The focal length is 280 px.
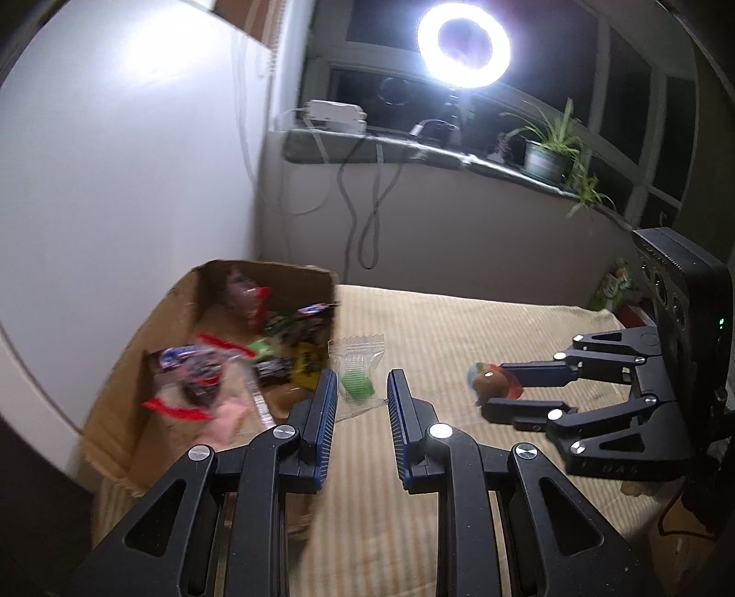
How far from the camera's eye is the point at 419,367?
0.975 ft

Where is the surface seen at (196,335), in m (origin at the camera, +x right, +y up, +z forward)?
(-0.182, -0.035, 0.269)

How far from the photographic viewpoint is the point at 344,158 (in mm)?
569

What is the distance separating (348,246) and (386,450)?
55.8 cm

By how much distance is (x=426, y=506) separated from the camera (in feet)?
0.567

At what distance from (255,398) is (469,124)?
1467mm

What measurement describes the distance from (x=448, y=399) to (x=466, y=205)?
531 millimetres

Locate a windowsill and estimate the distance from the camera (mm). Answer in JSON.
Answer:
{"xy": [413, 146], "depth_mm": 557}

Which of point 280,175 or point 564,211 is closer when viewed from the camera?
point 280,175

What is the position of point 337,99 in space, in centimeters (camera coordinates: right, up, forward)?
(-12.0, 97.4, 109.0)

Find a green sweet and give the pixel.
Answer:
[355,377]

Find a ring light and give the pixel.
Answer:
(464, 44)

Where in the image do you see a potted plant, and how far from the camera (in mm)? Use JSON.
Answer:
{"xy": [549, 146], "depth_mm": 576}

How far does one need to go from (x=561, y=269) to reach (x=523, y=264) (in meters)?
0.174

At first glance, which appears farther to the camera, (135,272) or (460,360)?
(460,360)

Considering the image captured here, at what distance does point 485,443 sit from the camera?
0.738ft

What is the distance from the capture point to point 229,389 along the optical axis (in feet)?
0.633

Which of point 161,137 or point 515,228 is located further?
point 515,228

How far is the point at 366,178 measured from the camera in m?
0.596

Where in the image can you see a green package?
(612, 284)

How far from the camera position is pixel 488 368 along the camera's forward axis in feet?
0.575

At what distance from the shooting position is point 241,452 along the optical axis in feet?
0.237
